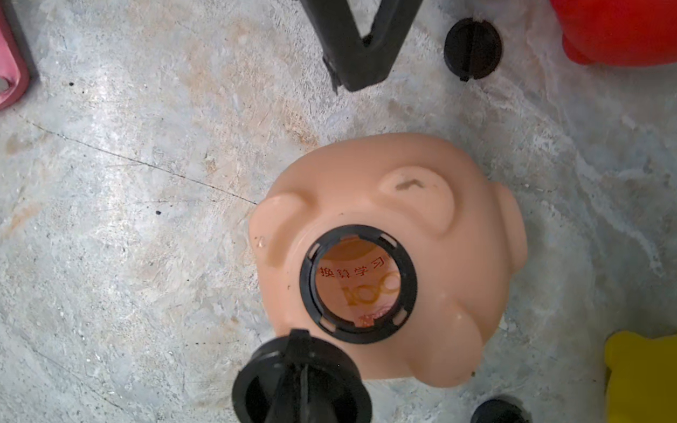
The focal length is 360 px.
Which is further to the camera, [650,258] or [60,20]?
[650,258]

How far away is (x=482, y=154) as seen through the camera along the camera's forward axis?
9.71 inches

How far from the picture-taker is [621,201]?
0.867ft

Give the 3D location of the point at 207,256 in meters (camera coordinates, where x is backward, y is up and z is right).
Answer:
(-0.226, -0.026, -0.084)

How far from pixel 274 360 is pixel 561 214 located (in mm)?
233

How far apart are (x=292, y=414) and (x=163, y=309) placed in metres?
0.179

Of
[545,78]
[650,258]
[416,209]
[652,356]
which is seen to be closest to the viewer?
[416,209]

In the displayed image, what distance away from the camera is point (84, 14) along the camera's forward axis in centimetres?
19.8

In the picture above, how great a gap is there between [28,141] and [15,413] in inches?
6.40

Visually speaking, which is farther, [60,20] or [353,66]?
[60,20]

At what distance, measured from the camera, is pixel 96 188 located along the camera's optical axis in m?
0.211

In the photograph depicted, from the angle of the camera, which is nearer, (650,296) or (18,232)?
(18,232)

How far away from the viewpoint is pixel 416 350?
146mm

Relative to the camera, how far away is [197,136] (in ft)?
0.712

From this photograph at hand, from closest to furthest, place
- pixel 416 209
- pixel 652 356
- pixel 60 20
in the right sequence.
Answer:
pixel 416 209 → pixel 60 20 → pixel 652 356

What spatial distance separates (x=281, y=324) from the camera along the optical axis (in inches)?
5.81

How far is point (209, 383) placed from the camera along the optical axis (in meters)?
0.235

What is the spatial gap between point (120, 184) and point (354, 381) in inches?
7.57

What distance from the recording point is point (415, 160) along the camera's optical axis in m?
0.137

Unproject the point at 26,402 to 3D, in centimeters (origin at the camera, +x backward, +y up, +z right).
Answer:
(-21.9, -11.4, -20.0)

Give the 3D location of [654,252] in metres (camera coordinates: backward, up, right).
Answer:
(-0.272, -0.024, 0.206)

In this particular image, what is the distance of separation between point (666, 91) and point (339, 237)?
25.9 centimetres

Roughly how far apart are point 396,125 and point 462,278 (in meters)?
0.120
